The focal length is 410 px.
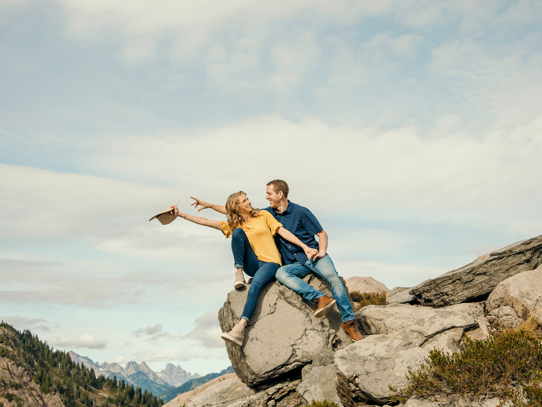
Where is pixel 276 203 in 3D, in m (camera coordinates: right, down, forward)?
(0.16, 0.00, 10.64)

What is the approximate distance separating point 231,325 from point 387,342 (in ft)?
12.8

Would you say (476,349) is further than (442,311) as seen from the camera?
No

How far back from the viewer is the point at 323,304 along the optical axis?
940cm

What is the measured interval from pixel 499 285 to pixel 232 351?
305 inches

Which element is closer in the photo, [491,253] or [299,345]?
[299,345]

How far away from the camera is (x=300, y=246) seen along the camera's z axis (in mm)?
10357

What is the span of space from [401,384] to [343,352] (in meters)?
1.49

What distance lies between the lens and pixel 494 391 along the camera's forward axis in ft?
21.8

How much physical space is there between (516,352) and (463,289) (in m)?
5.60

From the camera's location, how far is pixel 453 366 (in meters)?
7.21

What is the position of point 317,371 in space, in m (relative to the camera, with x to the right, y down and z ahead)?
(1.07, 3.87, 9.29)

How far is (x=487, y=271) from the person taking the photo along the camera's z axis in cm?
1228

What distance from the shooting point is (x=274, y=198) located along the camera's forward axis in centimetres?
1062

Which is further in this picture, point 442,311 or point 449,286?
point 449,286

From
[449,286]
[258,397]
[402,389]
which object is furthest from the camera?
[449,286]

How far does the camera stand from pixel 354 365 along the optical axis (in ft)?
27.1

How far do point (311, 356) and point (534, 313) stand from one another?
5.46 m

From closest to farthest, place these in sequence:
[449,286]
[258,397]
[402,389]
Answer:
[402,389] → [258,397] → [449,286]

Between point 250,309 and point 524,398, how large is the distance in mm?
5699

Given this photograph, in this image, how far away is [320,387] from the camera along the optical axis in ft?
29.4

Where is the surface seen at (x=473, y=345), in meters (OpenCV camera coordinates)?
(3.95, 2.77, 7.74)

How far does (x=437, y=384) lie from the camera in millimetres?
7022
